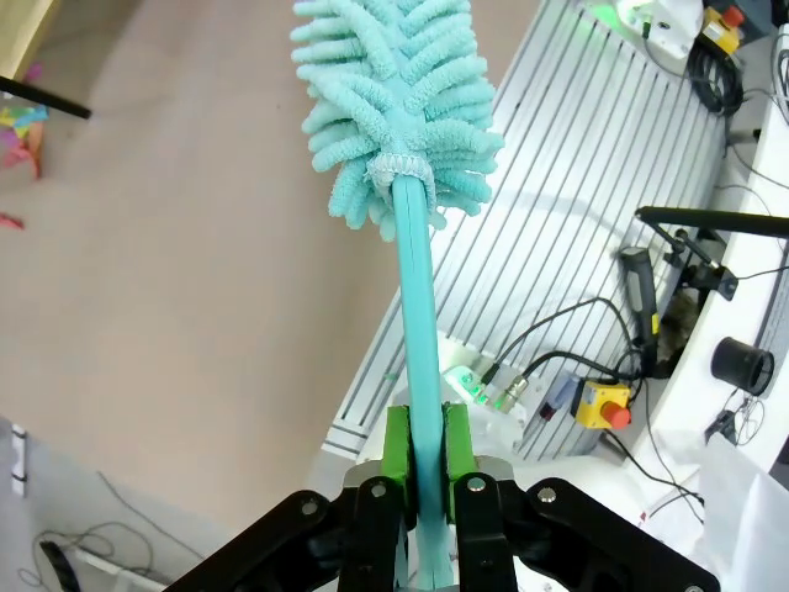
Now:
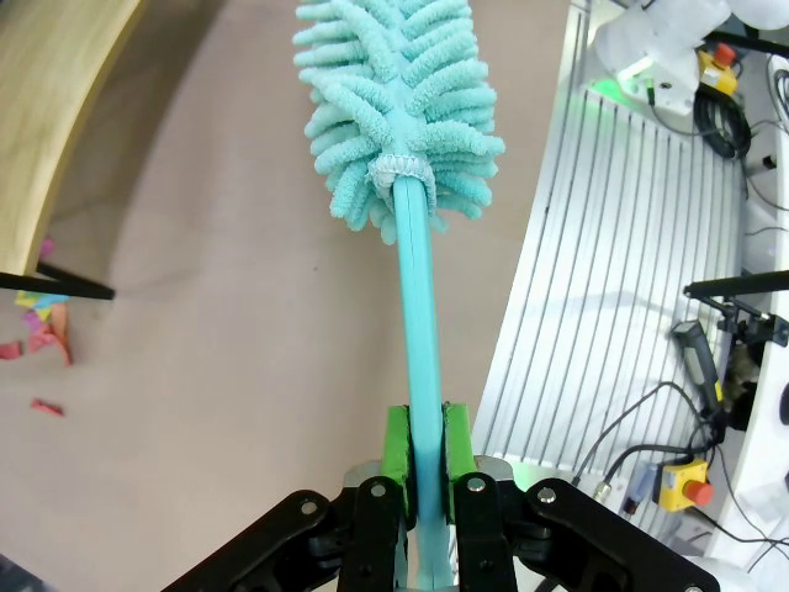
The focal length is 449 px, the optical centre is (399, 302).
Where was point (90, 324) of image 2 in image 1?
[63, 143]
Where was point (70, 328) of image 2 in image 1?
[44, 146]
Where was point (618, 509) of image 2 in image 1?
[534, 413]
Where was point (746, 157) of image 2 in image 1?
[733, 117]
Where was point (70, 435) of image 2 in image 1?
[27, 248]
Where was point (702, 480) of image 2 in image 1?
[621, 405]
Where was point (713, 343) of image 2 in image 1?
[659, 277]
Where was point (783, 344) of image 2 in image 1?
[728, 298]
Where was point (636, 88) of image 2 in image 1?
[634, 20]
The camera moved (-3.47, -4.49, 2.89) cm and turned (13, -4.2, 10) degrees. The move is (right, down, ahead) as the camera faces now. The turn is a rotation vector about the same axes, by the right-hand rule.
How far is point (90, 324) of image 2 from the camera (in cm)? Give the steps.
In image 1: (63, 143)
Lens distortion: too large to triangulate
Depth ≈ 39.2 cm
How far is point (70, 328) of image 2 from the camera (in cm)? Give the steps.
In image 1: (44, 146)
Lens distortion: too large to triangulate
Depth ≈ 38.8 cm
